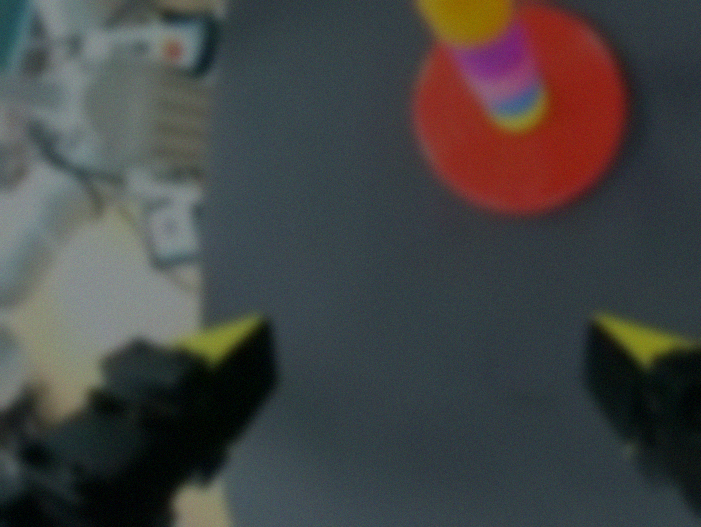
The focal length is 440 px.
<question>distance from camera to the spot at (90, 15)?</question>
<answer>about 0.491 metres</answer>
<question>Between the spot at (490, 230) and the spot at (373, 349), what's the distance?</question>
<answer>about 0.158 metres</answer>
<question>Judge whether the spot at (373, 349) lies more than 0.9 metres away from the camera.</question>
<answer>no</answer>
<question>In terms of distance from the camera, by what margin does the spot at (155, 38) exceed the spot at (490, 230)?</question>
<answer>about 0.185 metres</answer>
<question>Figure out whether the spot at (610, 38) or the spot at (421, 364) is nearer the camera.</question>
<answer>the spot at (610, 38)</answer>
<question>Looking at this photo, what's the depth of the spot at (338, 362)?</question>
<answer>about 0.429 metres</answer>
